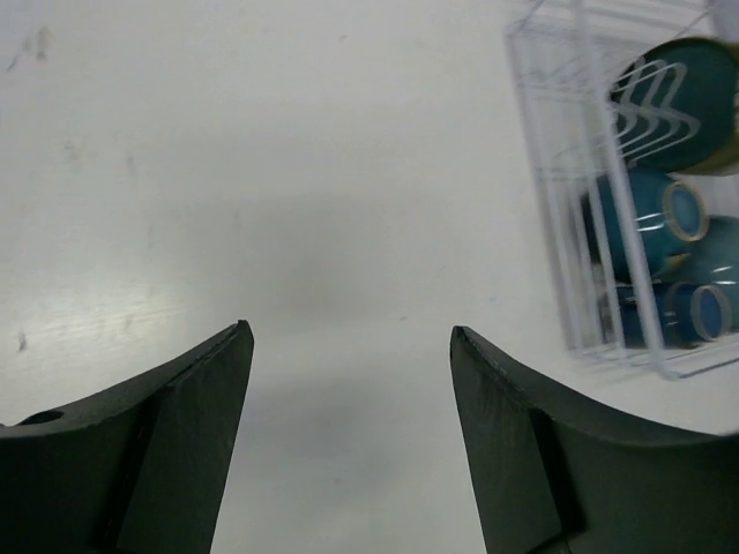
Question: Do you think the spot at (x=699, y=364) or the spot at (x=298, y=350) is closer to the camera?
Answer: the spot at (x=298, y=350)

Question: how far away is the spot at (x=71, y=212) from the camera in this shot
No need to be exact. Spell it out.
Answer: thirty-two centimetres

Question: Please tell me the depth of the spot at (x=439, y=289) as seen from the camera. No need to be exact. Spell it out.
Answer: forty-two centimetres

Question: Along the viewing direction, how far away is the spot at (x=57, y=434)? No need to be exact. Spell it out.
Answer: six centimetres

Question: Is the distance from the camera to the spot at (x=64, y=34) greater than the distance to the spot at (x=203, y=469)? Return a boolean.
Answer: true

